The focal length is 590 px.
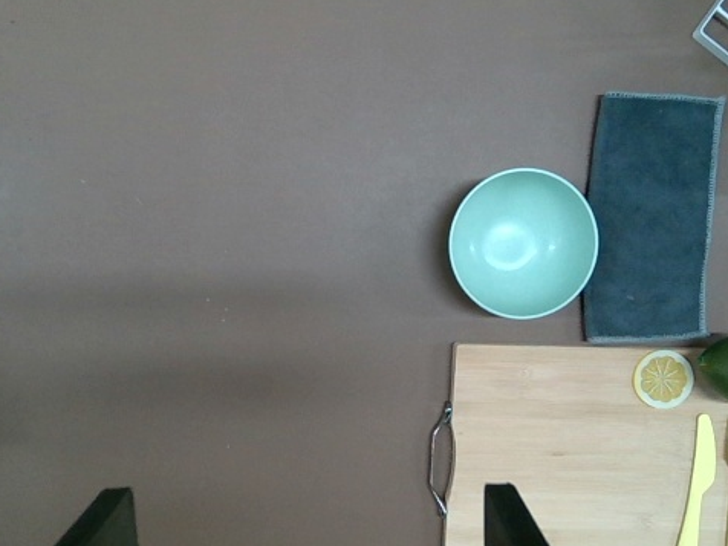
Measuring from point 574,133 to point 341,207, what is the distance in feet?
0.767

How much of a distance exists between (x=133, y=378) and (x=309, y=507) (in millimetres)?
215

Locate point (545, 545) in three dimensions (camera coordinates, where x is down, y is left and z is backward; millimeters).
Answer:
(55, -36, -118)

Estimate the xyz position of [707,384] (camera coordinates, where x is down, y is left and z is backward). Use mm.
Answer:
(109, -336, -582)

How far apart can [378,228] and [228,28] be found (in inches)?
9.23

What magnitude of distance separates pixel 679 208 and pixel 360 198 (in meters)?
0.310

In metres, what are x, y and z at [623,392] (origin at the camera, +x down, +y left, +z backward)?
(0.117, -0.253, -0.580)

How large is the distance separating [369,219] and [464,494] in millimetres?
285

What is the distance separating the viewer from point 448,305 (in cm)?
57.9

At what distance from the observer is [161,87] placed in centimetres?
55.3

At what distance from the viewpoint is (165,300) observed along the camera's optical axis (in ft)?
1.860

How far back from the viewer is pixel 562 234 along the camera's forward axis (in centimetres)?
55.1

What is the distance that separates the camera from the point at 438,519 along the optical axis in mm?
591

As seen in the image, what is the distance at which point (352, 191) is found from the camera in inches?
22.33

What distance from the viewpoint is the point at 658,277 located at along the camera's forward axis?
58.2 cm

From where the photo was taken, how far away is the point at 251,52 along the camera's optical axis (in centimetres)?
55.4

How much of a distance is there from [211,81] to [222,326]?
0.763 feet

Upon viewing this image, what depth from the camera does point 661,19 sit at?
0.567 m
